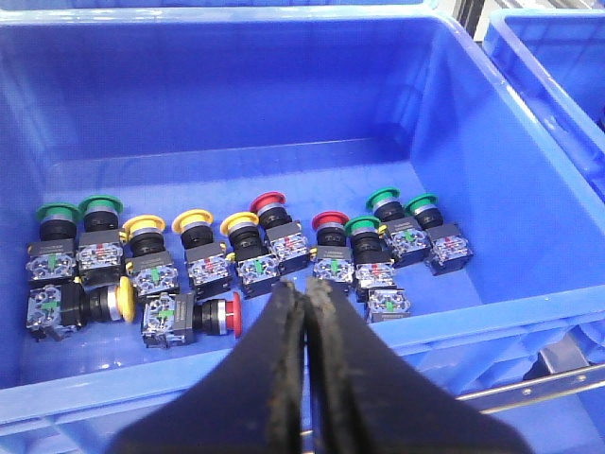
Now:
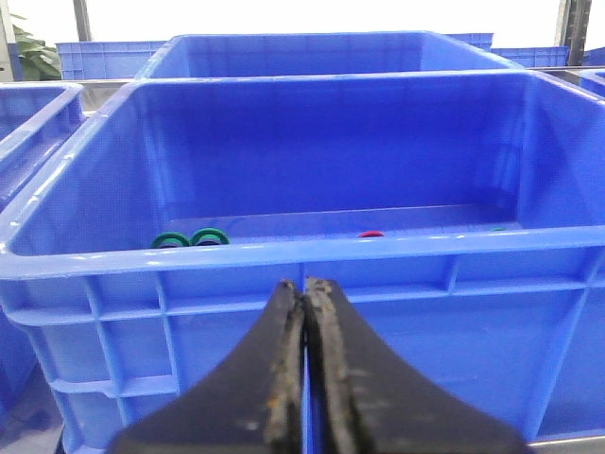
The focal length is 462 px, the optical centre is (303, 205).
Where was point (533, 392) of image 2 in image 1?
hidden
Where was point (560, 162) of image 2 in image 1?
[452, 125]
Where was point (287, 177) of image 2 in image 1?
[183, 119]
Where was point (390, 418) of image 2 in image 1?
on the gripper
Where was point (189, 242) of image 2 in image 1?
[79, 212]
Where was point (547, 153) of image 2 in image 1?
[443, 111]
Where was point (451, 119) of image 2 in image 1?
[357, 62]
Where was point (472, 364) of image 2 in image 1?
hidden
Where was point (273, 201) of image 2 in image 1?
[170, 142]
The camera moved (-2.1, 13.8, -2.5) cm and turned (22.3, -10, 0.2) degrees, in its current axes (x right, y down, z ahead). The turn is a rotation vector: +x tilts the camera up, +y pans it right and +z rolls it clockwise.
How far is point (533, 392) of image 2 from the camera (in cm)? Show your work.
Match in image 1: hidden, so can't triangulate
Depth by eye ≈ 27.0 cm
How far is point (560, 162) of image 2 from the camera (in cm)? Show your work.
Match in image 1: (452, 125)
Lens distortion: small
With the camera's turn undone = (452, 125) rotated by (-22.3, 10, -0.2) degrees = (550, 308)
Shift in y = 308 - 162 = 146 px
Pixels from centre = 308 - 205 = 103 px
Depth = (focal length · move down - pixels from centre · move ahead) / shift = (462 · 13.8 - 103 · (-2.5)) / 146 = (6375.6 - (-257.5)) / 146 = 6633.1 / 146 = 45.4 cm
